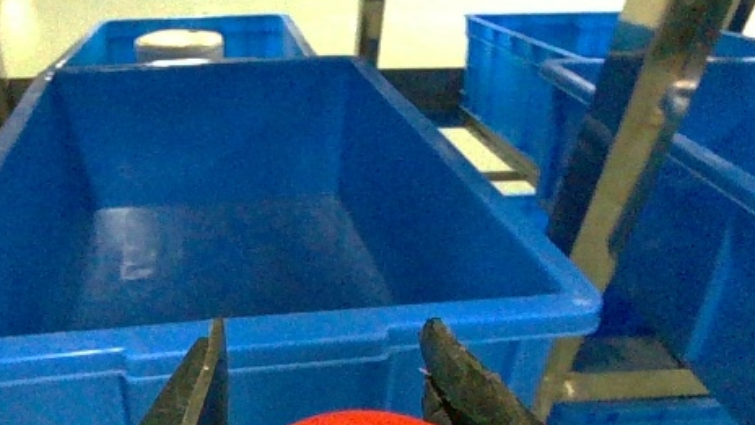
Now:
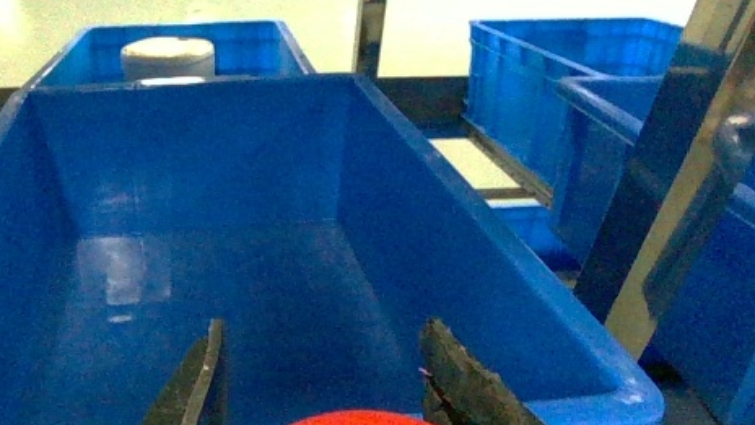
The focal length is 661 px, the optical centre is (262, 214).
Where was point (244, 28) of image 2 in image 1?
[251, 21]
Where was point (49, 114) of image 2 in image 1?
[72, 92]
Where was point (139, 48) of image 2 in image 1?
[151, 39]
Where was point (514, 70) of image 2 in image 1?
[506, 59]
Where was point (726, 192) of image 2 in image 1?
[667, 143]
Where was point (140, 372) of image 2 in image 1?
[155, 322]
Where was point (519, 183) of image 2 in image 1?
[512, 166]
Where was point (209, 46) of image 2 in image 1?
[218, 37]
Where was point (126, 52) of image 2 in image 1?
[139, 43]
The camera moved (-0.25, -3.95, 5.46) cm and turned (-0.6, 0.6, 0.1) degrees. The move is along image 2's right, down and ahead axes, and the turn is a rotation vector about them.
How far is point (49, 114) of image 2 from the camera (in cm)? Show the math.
Match in image 1: (72, 92)
Lens distortion: small
With the camera's turn undone = (72, 92) rotated by (0.6, -0.6, -0.1) degrees = (64, 85)
Disparity in y = 85 - 114 = -29 px
Pixels from centre = 85 - 214 = -129 px
Depth = (focal length * move down - pixels from centre * move ahead) / disparity = (661 * (-3.95) - (-129) * 5.46) / (-29) = (-2610.95 - (-704.34)) / (-29) = -1906.61 / (-29) = 65.7 cm
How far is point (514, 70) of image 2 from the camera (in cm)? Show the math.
Match in image 1: (506, 59)
Lens distortion: small
With the camera's turn undone = (506, 59) rotated by (0.6, -0.6, -0.1) degrees = (498, 52)
Disparity in y = 52 - 70 = -18 px
Pixels from centre = 52 - 214 = -162 px
Depth = (focal length * move down - pixels from centre * move ahead) / disparity = (661 * (-3.95) - (-162) * 5.46) / (-18) = (-2610.95 - (-884.52)) / (-18) = -1726.43 / (-18) = 95.9 cm
